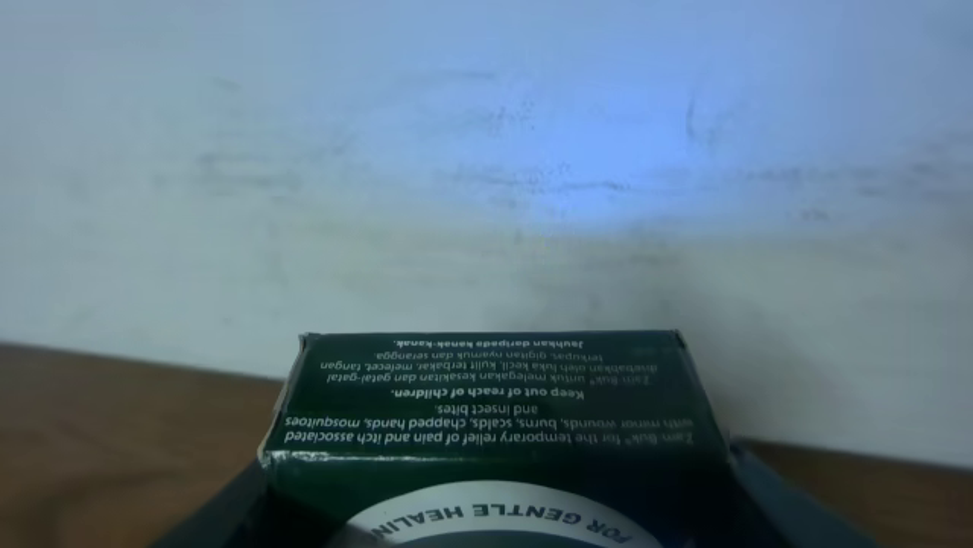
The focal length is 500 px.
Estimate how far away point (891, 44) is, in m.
0.119
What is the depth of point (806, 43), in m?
0.124
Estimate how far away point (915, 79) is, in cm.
12.2
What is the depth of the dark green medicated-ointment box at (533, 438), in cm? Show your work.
Real size ≈ 5.7 cm
Edge pixels: (266, 438), (722, 438)
Apparent size = 722 - 266 = 456 px
Distance = focal length * real size / apparent size = 500 * 5.7 / 456 = 6.2 cm
